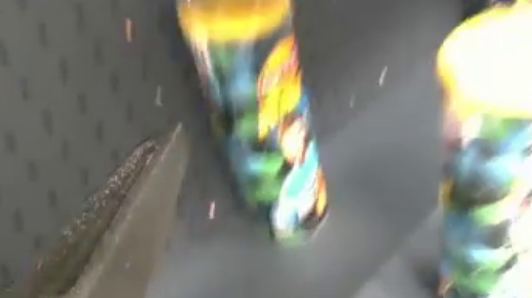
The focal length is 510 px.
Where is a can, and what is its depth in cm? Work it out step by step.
Position in the image: (235, 8)
Endpoints: (212, 117), (307, 100)
Apparent size = √((307 − 212)² + (117 − 100)²) = 97 px
True size ≈ 7.0 cm
Distance from the camera = focal length × true size / apparent size = 510 × 7.0 / 97 = 36.8 cm
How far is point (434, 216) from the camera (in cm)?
45.6
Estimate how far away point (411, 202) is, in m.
0.470
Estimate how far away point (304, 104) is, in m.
0.388
